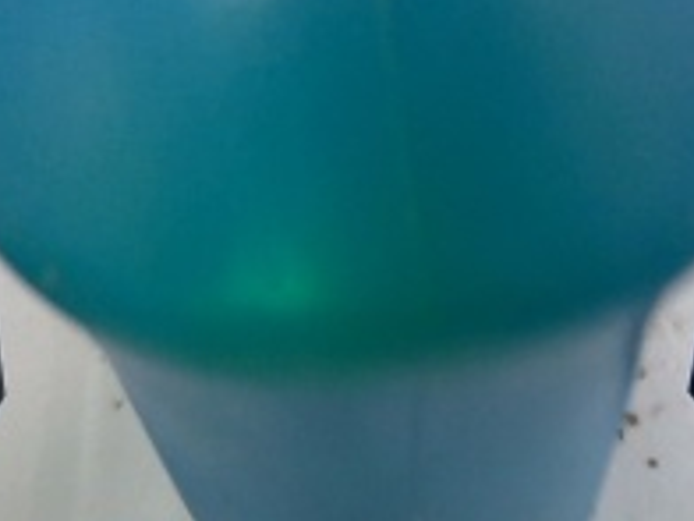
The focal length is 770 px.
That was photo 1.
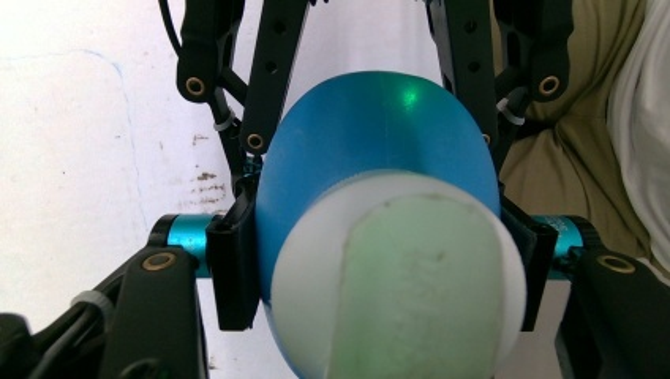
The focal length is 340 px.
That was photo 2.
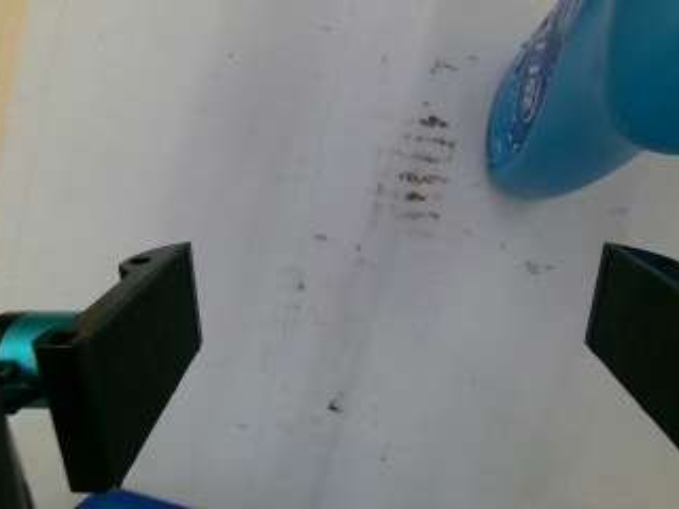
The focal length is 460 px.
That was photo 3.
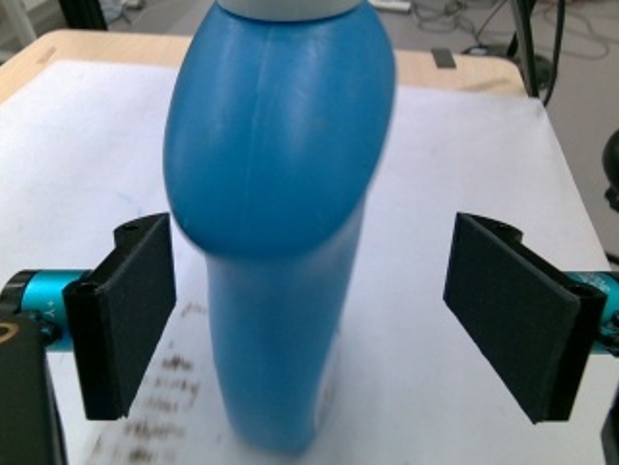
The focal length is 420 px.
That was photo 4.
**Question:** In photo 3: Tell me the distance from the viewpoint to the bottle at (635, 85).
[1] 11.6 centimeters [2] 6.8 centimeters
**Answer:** 1

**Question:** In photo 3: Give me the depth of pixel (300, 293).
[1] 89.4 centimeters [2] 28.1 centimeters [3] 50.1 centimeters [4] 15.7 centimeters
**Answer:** 2

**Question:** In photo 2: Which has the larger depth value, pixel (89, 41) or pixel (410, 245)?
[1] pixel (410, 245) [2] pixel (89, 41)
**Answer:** 2

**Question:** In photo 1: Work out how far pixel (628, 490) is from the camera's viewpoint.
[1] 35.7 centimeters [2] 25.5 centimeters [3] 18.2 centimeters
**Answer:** 3

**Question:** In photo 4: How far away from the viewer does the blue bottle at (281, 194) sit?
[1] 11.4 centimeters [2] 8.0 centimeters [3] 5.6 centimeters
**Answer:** 2

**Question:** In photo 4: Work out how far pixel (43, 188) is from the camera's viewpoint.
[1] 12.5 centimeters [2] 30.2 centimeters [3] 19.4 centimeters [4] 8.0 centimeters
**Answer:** 2

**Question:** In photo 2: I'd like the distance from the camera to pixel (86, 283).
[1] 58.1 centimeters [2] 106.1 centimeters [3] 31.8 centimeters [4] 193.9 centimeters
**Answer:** 3

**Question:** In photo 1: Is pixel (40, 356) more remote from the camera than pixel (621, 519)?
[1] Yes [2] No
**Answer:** 1

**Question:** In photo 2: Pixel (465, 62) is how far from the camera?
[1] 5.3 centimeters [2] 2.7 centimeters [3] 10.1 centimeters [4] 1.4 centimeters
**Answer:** 3

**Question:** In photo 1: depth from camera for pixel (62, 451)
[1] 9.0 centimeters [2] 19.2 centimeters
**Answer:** 2

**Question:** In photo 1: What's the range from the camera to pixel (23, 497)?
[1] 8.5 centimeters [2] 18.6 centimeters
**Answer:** 2

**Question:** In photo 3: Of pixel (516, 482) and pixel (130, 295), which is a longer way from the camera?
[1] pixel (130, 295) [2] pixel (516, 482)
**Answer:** 2

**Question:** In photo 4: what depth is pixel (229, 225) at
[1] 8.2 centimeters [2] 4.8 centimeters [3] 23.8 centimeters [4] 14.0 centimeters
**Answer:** 1

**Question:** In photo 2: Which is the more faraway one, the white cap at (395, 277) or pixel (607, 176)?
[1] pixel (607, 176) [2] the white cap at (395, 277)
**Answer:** 1

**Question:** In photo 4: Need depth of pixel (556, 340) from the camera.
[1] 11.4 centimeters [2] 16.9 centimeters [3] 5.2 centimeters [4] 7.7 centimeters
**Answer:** 4

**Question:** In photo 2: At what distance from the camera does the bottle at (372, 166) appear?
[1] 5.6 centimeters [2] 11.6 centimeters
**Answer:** 1

